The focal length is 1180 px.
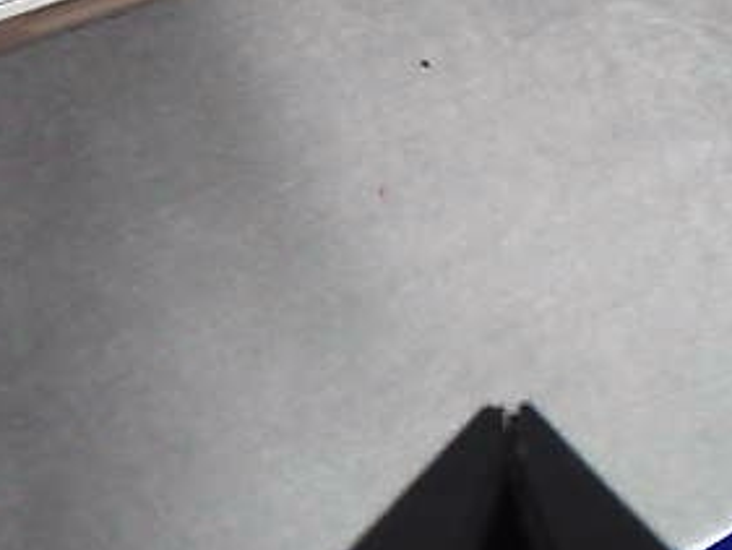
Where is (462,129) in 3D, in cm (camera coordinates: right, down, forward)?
(3.3, -5.0, 40.1)

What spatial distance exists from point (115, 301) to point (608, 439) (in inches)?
6.33

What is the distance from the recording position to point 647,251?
0.396 meters

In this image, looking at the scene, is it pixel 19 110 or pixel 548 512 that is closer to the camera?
pixel 548 512

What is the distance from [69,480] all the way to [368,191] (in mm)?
126

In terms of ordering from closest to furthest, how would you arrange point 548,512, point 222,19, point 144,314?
1. point 548,512
2. point 144,314
3. point 222,19

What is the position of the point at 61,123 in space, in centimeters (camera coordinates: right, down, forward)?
(-9.6, -4.9, 39.0)

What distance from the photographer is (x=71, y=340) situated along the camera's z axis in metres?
0.373

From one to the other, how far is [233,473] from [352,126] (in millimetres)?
119

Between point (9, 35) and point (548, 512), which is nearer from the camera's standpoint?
point (548, 512)

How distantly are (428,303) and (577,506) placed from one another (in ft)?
0.924

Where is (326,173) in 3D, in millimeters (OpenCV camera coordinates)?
(-13, -34, 393)

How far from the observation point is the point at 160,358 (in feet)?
1.228

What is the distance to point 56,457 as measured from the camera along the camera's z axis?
1.198 feet

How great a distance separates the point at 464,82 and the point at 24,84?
143mm

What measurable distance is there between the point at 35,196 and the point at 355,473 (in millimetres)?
132

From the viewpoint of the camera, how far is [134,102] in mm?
394

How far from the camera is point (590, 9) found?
416 mm

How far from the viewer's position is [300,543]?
364mm

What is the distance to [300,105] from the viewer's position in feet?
1.307

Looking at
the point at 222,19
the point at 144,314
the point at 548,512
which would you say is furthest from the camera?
the point at 222,19

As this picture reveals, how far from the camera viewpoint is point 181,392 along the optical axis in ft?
1.221
